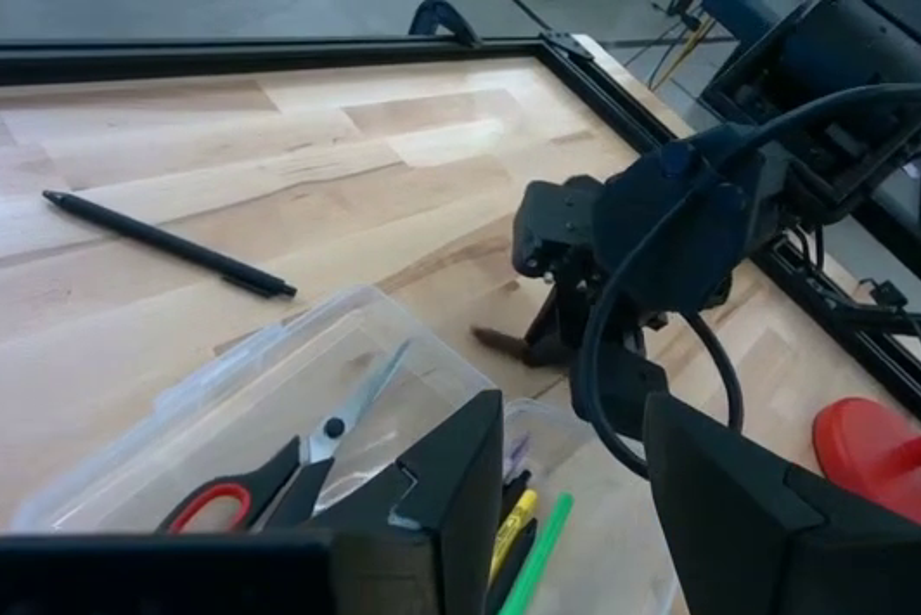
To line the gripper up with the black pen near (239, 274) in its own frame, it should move 18.7 centimeters to the left and 3.7 centimeters down.
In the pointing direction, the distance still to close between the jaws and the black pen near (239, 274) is 23.7 centimeters.
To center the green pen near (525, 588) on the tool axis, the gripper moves 1.0 centimeters to the left and 18.6 centimeters down.
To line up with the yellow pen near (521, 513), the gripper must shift left.
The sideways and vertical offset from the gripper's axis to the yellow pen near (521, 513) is 1.2 centimeters to the left and 15.7 centimeters down.
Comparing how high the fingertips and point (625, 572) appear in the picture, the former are higher.
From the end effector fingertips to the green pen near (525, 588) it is 23.1 centimeters.
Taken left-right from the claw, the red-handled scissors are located 12.9 centimeters to the left.
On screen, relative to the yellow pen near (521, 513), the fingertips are higher.
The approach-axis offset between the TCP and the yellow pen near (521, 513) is 16.4 centimeters.
